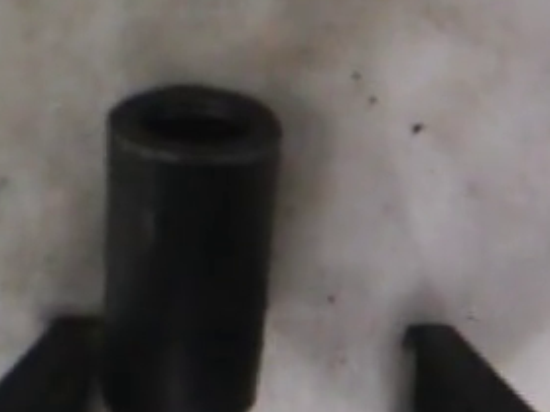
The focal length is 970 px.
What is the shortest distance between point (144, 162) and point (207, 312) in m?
0.017

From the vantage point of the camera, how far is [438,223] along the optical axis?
0.383 ft

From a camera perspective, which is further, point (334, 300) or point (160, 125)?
point (334, 300)

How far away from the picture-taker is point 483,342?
0.127m

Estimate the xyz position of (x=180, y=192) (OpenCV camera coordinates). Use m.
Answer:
(-0.009, -0.001, 0.090)

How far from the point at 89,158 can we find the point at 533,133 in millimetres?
50

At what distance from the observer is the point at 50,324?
0.116 meters

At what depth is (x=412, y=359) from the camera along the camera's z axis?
11.0 centimetres

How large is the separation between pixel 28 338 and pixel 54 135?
0.090 ft

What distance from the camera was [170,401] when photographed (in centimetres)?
10.2

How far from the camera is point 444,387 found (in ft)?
0.323

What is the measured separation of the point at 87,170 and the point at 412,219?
0.038 metres

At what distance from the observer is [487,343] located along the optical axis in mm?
128

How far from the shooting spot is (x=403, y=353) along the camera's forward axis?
11.4 centimetres

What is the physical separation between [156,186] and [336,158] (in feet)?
0.088

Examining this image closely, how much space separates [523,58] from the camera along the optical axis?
107 mm

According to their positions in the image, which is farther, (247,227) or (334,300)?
(334,300)

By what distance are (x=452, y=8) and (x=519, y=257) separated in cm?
3.5

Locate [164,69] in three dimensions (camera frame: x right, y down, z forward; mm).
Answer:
(-12, -14, 101)

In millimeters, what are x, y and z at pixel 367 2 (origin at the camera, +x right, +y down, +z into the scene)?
(10, -21, 101)

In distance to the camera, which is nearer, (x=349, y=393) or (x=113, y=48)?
(x=113, y=48)
